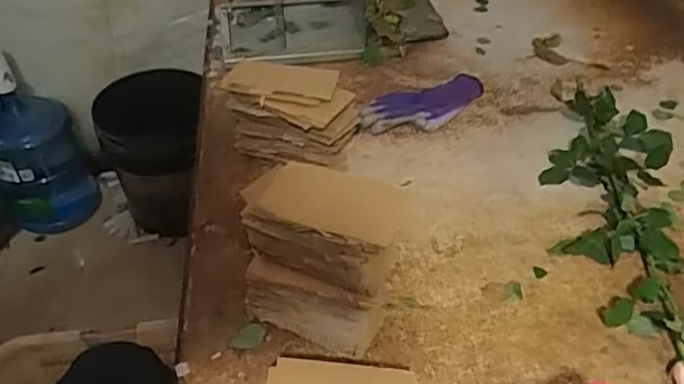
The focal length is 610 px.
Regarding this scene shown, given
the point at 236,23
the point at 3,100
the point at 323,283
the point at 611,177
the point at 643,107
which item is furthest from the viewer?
the point at 3,100

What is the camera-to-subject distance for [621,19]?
1.340m

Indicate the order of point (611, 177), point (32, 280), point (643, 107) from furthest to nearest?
1. point (32, 280)
2. point (643, 107)
3. point (611, 177)

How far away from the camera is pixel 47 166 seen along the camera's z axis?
169.7cm

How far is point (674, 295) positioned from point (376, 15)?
70.2cm

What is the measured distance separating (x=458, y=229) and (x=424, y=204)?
2.36 inches

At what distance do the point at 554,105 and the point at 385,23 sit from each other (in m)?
0.339

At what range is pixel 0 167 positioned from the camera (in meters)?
1.604

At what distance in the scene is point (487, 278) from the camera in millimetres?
757

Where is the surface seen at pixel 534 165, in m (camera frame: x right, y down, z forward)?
(0.289, -0.040, 0.910)

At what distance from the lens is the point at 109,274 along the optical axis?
5.967ft

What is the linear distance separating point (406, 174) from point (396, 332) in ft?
0.908

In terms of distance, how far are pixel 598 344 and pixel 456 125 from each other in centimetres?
41.8

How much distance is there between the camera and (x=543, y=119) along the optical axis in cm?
99.8

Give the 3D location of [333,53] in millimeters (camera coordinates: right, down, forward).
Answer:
(-14, -243, 1077)

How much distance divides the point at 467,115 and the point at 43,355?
91.8 cm

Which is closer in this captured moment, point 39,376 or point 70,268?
point 39,376

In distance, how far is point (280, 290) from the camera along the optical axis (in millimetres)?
666

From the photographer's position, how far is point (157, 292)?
1840 mm

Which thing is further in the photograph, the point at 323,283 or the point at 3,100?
the point at 3,100

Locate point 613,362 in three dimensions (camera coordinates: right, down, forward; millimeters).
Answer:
(305, 192, 673)

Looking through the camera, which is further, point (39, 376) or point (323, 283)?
point (39, 376)

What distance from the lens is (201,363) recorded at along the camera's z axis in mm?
665
